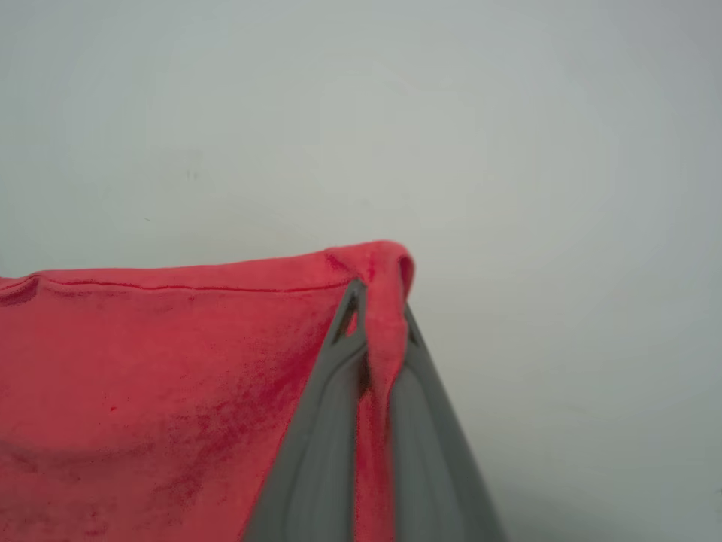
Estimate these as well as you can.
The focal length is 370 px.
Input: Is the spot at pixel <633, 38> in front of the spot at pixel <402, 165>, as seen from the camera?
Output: Yes.
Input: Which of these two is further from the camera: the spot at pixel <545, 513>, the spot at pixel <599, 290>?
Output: The spot at pixel <545, 513>.
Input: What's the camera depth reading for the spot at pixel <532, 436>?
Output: Approximately 47.2 centimetres.
